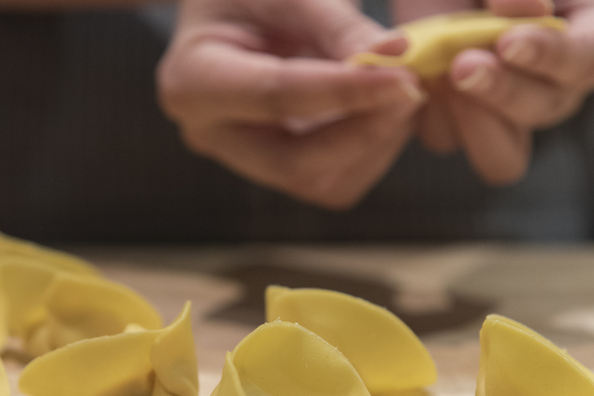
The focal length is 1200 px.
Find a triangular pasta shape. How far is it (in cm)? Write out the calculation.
Position in the image: (449, 40)
Opposite edges: (352, 61), (563, 19)
Apparent size = sqrt((563 - 352)^2 + (61 - 19)^2) = 215 px
Physical size: about 6.4 cm
Depth = focal length * physical size / apparent size = 1200 * 6.4 / 215 = 35.7 cm
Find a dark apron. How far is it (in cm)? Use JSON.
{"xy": [138, 177], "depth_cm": 53.8}
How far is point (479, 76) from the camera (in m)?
0.350
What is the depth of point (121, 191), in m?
0.538
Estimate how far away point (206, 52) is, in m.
0.379
